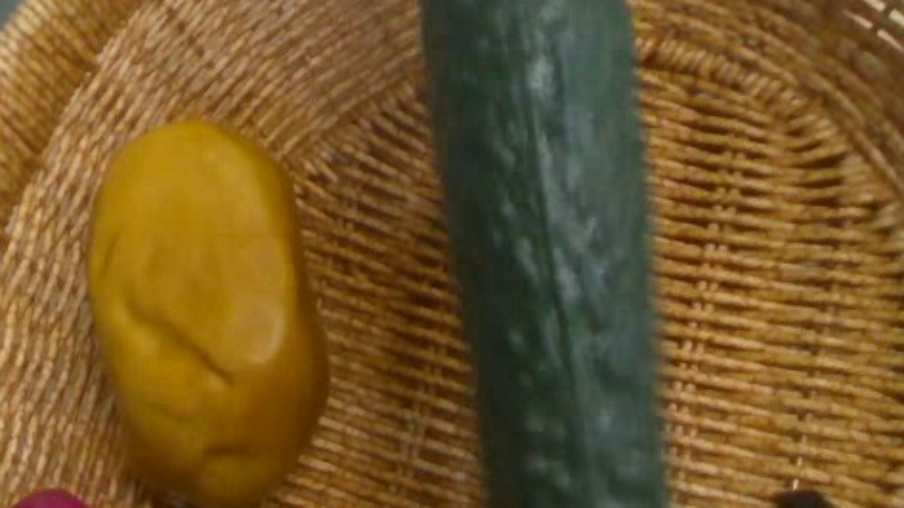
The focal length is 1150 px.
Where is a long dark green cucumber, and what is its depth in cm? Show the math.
Location: (526, 21)
Edges: (466, 318), (648, 296)
Size in pixels = sqrt((648 - 466)^2 + (318 - 296)^2) = 183 px
True size: about 2.7 cm
Depth = focal length * true size / size in pixels = 1150 * 2.7 / 183 = 17.0 cm
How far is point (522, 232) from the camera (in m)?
0.173
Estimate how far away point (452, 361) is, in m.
0.283
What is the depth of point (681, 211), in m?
0.277
